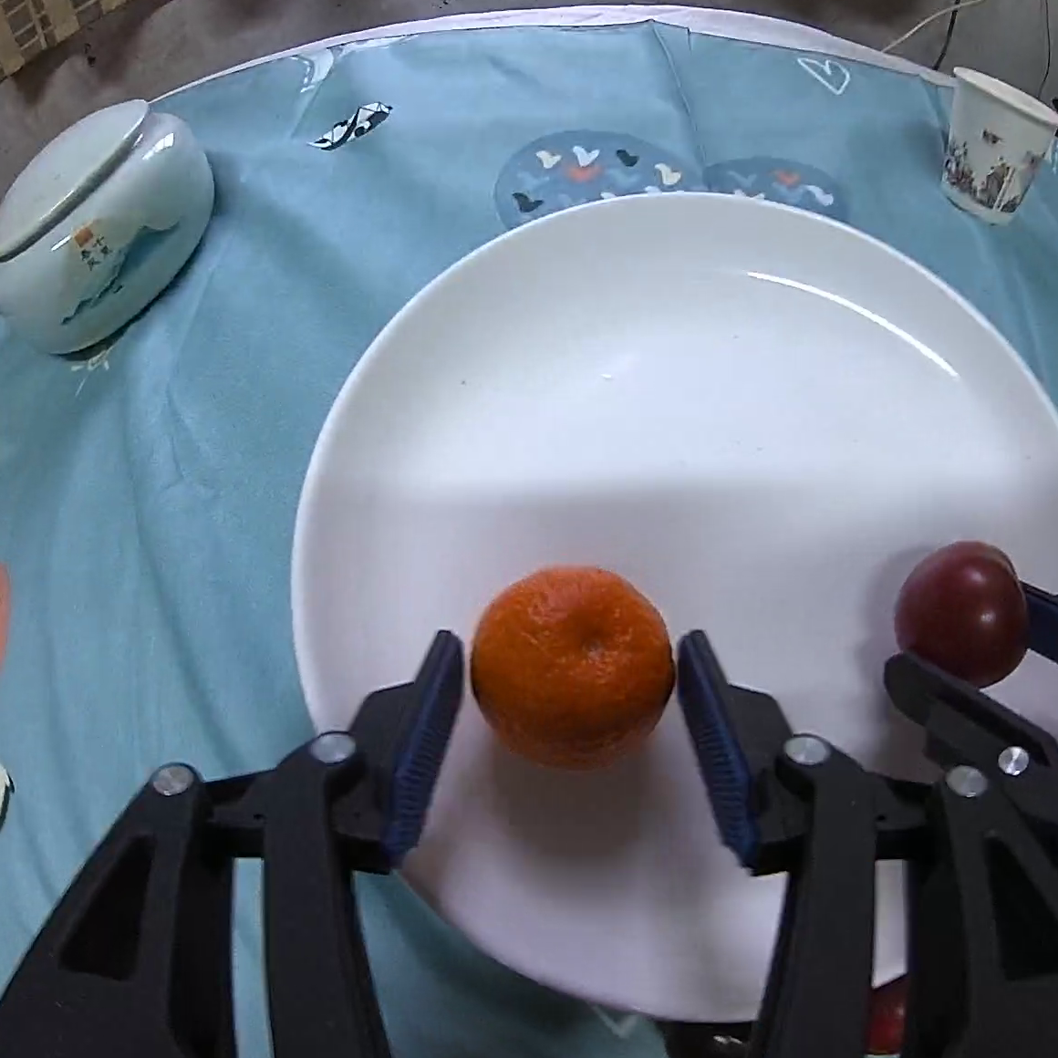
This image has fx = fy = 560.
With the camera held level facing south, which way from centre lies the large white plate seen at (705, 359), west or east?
West.
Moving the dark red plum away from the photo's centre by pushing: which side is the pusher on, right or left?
Left.
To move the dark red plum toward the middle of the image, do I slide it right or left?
Left.
